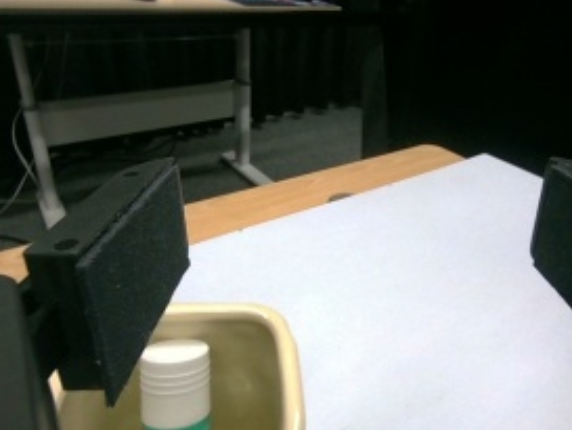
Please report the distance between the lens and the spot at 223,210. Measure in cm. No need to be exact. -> The depth is 50 cm.
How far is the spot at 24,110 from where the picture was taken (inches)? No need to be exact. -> I'd estimate 58 in.
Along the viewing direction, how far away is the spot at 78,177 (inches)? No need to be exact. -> About 77 in from the camera.
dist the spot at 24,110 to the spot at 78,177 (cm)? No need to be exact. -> Close to 51 cm.
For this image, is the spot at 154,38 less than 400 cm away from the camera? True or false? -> True
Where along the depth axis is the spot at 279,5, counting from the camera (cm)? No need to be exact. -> Roughly 130 cm from the viewpoint.
